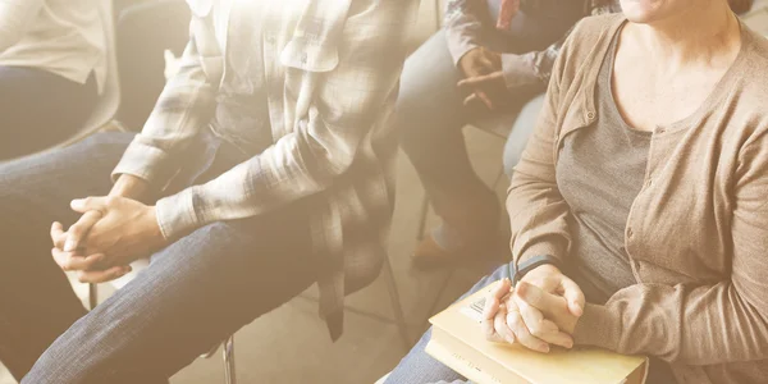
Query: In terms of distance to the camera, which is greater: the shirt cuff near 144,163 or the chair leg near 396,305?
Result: The chair leg is farther.
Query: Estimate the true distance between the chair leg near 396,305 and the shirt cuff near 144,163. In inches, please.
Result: Looks like 19.0 inches.
